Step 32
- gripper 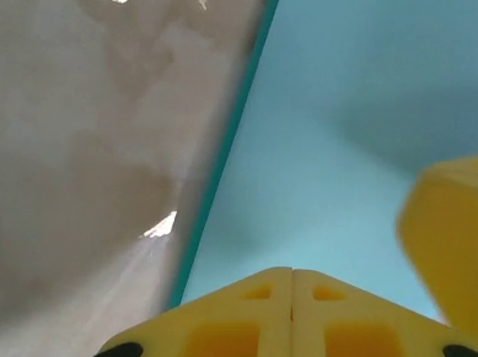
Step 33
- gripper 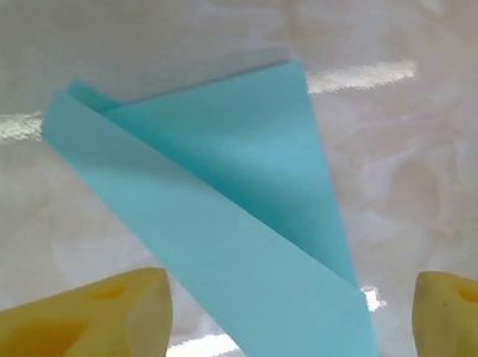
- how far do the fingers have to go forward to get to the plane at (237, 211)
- Roughly 5.4 centimetres
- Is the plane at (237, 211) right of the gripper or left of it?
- Left
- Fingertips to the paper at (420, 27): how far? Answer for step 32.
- Roughly 7.0 centimetres
